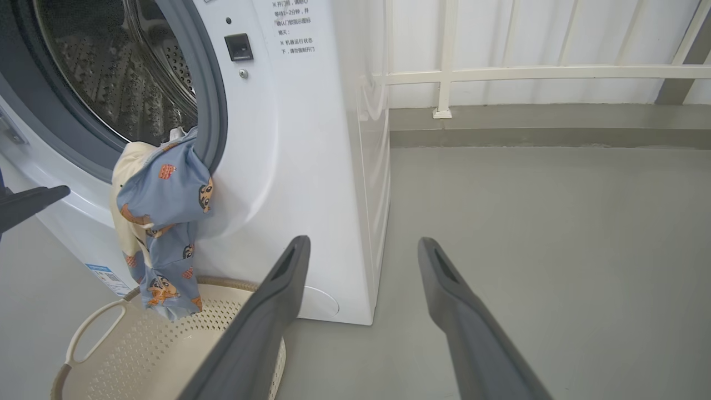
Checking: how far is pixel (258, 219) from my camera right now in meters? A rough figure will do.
~0.35m.

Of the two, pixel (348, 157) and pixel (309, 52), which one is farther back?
Pixel (348, 157).

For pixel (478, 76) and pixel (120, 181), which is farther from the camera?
Pixel (478, 76).

